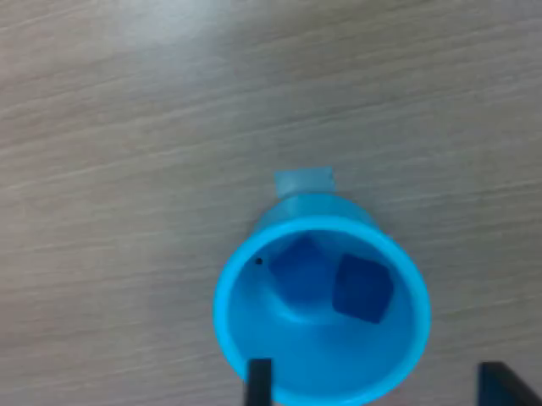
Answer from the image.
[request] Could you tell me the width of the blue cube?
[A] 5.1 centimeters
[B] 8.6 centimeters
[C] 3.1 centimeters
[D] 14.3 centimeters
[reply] C
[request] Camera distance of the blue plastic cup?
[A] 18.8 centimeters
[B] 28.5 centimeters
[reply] B
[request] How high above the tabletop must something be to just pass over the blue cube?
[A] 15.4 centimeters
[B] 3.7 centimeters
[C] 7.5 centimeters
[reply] B
